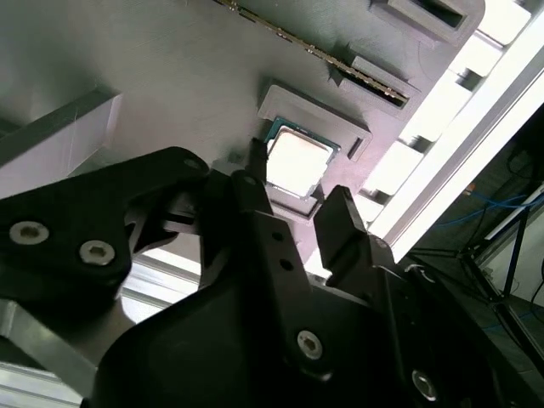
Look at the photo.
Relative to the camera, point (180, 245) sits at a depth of 23 centimetres.
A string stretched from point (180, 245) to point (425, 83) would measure 18 centimetres.
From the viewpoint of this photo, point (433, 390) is 6 centimetres away.
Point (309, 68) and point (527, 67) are 11 centimetres apart.
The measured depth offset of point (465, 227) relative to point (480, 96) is 108 centimetres.
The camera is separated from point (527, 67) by 17 centimetres.
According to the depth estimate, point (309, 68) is 16 centimetres from the camera.
